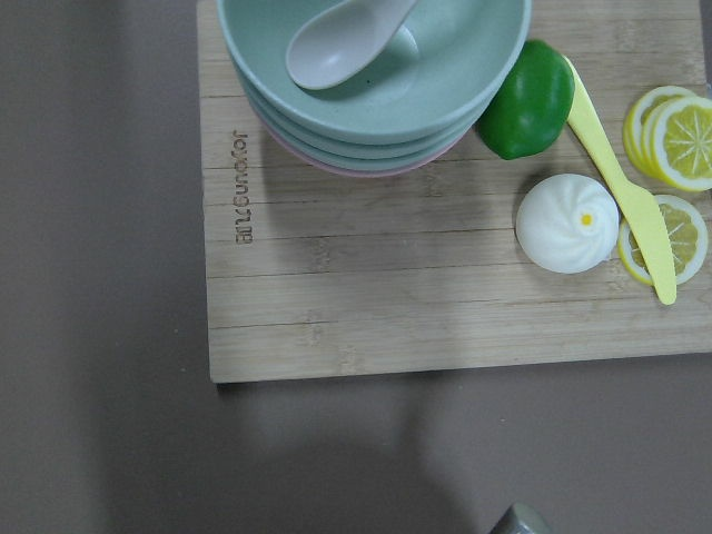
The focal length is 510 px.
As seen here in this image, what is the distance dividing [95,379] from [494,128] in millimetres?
286

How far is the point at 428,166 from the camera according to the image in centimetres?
32.3

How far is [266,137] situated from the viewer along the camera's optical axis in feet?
1.042

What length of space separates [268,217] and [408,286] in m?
0.096

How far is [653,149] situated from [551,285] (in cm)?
10.4

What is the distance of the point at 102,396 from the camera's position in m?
0.322

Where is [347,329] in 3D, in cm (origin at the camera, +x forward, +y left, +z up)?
(31.6, 0.6, -4.0)

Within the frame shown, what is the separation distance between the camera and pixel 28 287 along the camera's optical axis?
1.057ft

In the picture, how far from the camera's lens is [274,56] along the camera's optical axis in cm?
25.2

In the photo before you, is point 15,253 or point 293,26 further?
point 15,253

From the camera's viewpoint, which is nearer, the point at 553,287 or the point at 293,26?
the point at 293,26

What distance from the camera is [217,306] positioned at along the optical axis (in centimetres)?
31.3

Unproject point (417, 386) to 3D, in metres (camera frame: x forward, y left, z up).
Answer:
(0.333, -0.039, -0.078)

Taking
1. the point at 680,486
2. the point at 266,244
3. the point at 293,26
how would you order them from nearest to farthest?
the point at 293,26
the point at 266,244
the point at 680,486

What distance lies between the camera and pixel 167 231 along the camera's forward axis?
328 millimetres

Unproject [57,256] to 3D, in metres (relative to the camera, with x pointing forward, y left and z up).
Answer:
(0.324, 0.189, 0.006)

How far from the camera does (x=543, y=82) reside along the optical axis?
280 millimetres

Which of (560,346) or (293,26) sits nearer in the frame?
(293,26)

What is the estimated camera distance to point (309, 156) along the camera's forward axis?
256mm

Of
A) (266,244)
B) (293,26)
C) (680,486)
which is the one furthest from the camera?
(680,486)

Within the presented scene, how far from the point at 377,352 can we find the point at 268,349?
67 millimetres

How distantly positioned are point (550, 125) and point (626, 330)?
0.143m

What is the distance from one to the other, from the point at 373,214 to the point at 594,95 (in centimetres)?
16.3
